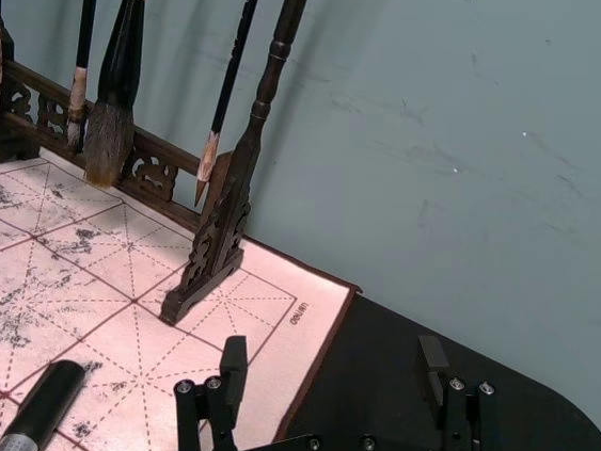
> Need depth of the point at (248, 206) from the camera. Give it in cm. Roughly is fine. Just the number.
34
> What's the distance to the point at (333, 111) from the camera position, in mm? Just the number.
383
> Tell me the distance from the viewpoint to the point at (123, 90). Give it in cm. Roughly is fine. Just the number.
29
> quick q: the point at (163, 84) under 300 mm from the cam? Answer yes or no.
No
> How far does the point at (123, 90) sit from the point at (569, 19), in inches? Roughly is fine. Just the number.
13
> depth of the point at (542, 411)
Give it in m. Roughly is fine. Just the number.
0.35
